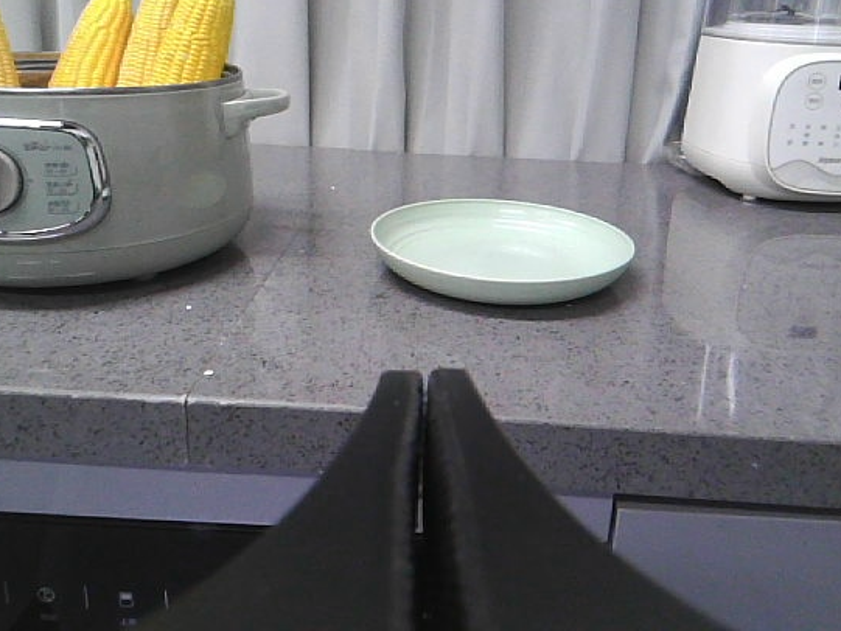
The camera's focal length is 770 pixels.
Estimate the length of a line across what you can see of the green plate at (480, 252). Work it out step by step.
Real span ≈ 18.0 cm
Edge pixels: (378, 252), (635, 252)
Apparent span = 635 − 378 = 257 px
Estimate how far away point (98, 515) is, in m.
0.42
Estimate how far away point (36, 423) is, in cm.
39.8
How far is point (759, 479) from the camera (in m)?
0.39
